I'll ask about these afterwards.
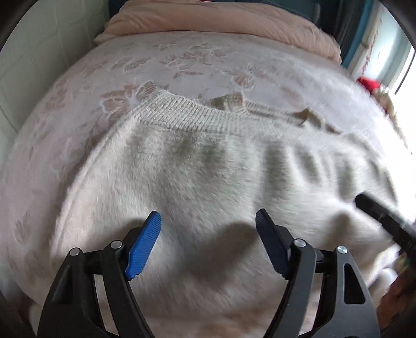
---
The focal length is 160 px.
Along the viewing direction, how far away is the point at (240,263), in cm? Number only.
11.3
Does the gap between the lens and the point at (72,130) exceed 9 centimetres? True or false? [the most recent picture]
True
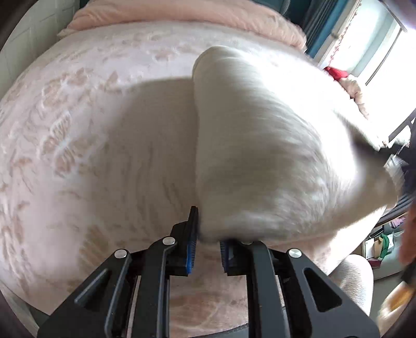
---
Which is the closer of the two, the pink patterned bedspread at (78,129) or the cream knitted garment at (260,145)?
cream knitted garment
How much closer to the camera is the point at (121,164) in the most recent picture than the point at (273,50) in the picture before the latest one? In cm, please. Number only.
36.1
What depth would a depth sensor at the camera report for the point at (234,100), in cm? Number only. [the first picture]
24.5
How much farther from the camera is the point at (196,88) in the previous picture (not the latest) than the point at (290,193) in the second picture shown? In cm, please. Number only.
19.4
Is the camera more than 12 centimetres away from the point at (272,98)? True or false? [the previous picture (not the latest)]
True
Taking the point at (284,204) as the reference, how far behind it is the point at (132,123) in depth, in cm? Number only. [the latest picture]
9.6
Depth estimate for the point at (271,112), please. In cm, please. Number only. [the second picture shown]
9.5
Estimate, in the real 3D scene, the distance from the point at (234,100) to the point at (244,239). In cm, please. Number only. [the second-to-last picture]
21.2
